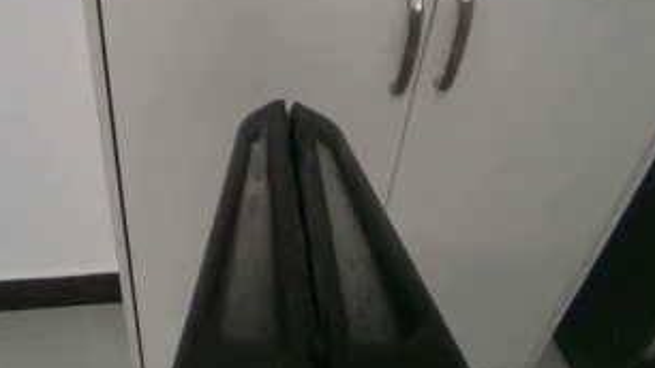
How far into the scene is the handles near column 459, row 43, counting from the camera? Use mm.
approx. 558 mm
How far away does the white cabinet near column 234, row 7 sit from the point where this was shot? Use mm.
approx. 494 mm
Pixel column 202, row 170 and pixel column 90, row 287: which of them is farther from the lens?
pixel column 90, row 287
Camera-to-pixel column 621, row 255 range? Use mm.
approx. 1029 mm
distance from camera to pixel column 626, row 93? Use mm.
approx. 660 mm
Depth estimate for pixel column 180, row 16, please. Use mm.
approx. 484 mm
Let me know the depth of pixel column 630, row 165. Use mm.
approx. 735 mm
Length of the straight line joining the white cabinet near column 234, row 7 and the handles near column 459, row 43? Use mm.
approx. 180 mm
